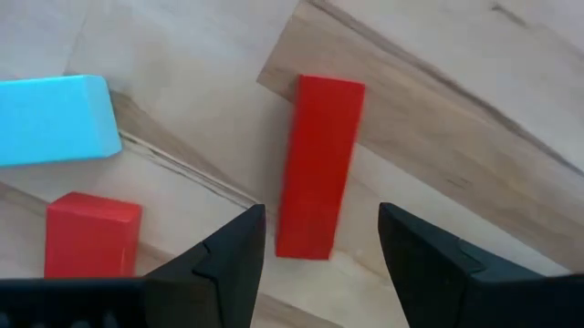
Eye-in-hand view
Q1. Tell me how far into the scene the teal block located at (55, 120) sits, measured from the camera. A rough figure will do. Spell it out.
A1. Ten centimetres.

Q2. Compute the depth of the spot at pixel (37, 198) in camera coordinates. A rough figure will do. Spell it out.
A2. Twelve centimetres.

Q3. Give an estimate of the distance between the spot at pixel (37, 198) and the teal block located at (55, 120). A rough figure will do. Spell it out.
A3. Four centimetres.

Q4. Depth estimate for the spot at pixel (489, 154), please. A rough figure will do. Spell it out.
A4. Thirteen centimetres.

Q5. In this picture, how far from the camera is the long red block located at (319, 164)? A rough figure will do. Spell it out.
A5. Twelve centimetres.

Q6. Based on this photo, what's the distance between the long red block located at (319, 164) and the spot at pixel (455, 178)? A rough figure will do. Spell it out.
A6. Seven centimetres.

